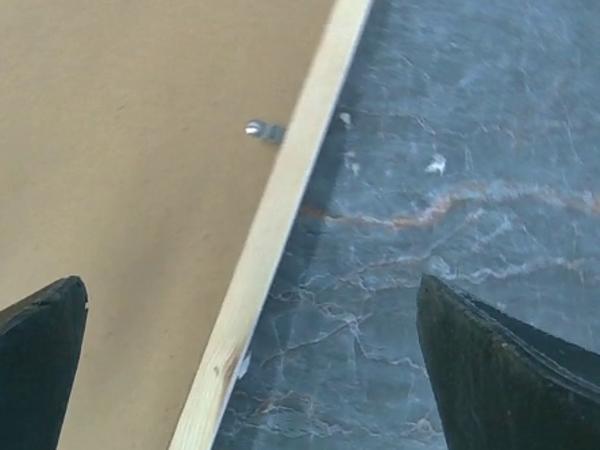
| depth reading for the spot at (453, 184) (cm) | 27.8 |
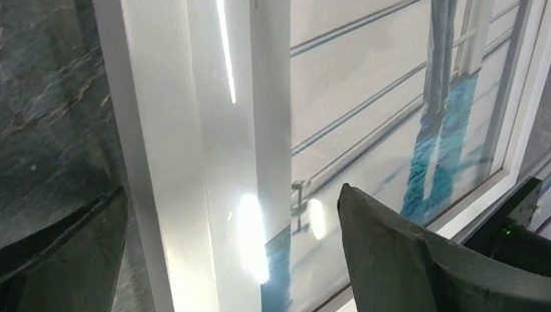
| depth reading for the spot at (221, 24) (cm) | 14.2 |
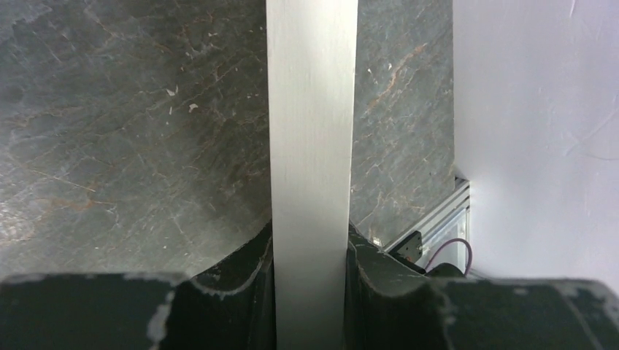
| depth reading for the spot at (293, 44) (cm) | 7.9 |
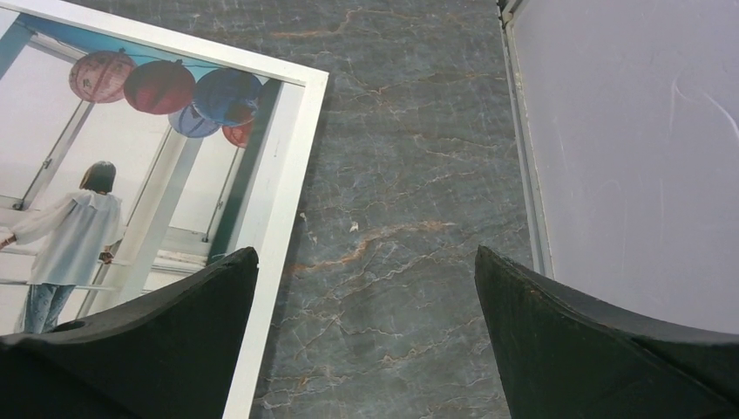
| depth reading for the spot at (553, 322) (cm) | 8.6 |
